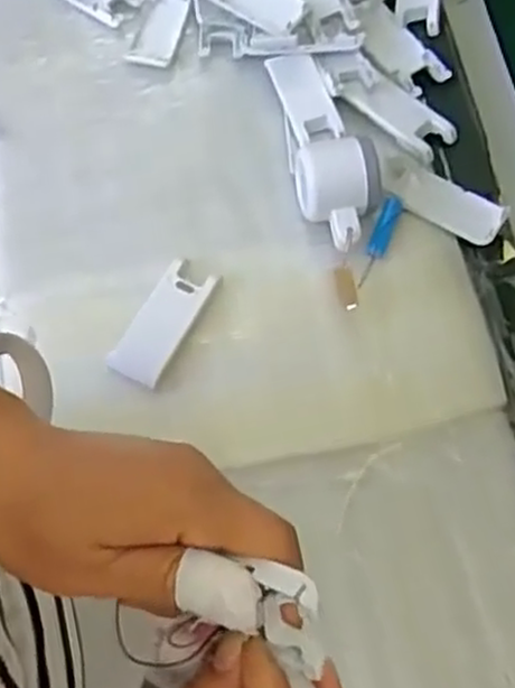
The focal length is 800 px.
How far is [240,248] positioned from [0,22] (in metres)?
0.327

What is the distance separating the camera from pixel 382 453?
1.822 feet

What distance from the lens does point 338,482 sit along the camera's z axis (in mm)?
550

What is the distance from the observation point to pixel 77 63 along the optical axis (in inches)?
27.34

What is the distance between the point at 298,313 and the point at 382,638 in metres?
0.229

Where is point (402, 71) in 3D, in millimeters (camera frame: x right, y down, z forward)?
(121, -229, 688)

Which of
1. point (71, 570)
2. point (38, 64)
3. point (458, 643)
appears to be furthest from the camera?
point (38, 64)

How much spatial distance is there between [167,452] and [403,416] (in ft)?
1.009

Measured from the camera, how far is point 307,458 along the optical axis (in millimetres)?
553

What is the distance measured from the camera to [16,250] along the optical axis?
2.037ft

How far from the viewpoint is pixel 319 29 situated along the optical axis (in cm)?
69.1

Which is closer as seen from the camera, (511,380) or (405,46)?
(511,380)

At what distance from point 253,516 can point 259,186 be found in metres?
0.402

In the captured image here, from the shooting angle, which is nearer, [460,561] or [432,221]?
[460,561]

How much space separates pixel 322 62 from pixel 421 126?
101 mm

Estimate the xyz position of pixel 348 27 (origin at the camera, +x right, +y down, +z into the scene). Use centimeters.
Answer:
(7.6, -26.5, 68.5)

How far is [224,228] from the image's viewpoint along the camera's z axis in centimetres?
62.1

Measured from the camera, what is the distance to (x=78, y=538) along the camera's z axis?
0.854 feet

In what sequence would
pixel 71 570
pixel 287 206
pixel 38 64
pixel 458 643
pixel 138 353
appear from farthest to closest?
pixel 38 64 → pixel 287 206 → pixel 138 353 → pixel 458 643 → pixel 71 570

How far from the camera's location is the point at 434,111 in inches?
26.49

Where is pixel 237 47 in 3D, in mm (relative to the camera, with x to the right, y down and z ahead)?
(-18, -256, 700)

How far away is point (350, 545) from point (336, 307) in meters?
0.167

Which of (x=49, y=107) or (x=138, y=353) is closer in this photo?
(x=138, y=353)
